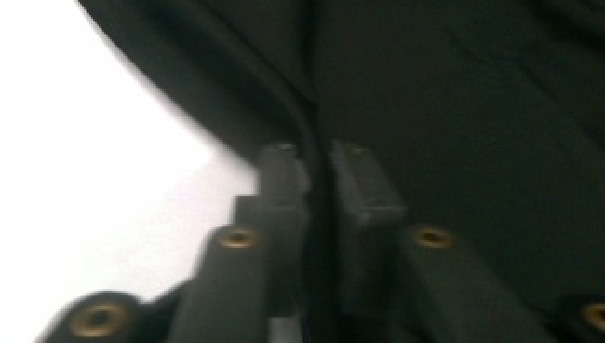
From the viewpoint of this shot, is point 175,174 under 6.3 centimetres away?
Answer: No.
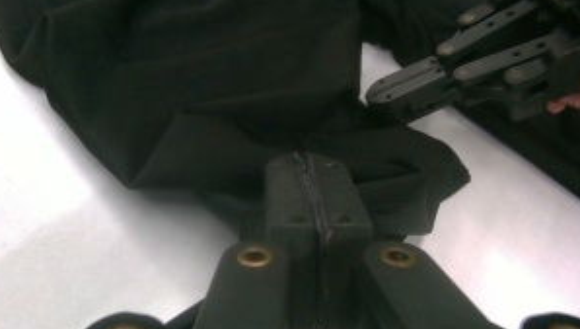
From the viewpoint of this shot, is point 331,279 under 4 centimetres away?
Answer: No.
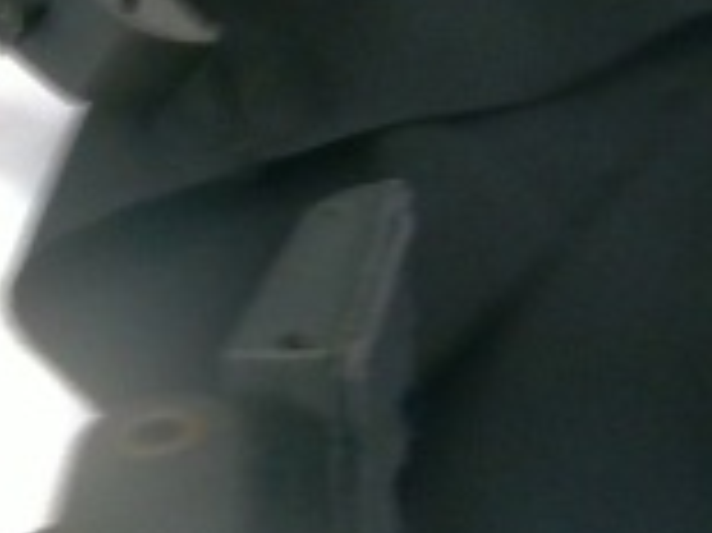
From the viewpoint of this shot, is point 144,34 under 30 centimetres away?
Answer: Yes.
